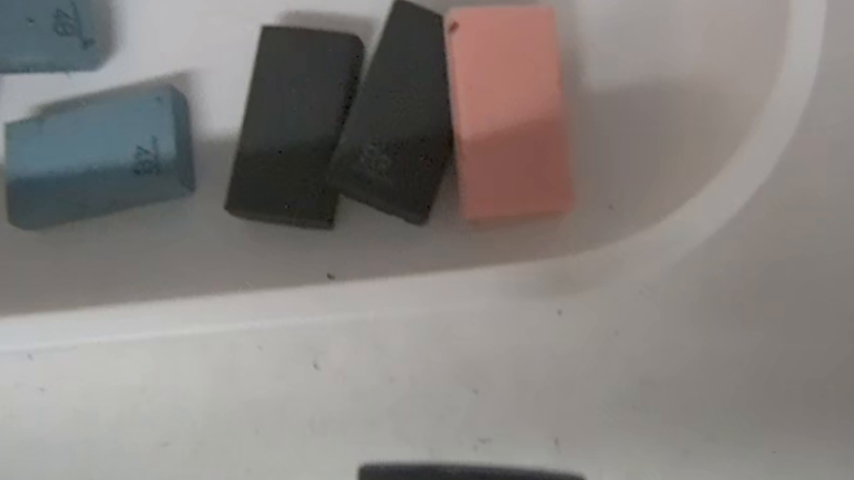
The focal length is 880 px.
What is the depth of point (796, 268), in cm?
19.7
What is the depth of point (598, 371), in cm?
19.8
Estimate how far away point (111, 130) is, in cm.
21.4
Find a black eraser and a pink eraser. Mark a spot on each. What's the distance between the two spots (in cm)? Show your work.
Black eraser: at (309, 64), depth ≈ 21.1 cm
Pink eraser: at (499, 42), depth ≈ 19.9 cm
Difference across the image ≈ 4.5 cm
Depth difference = 21.1 − 19.9 = 1.2 cm
Distance = √(difference across the image² + depth difference²) = √(4.5² + 1.2²) = 4.7 cm
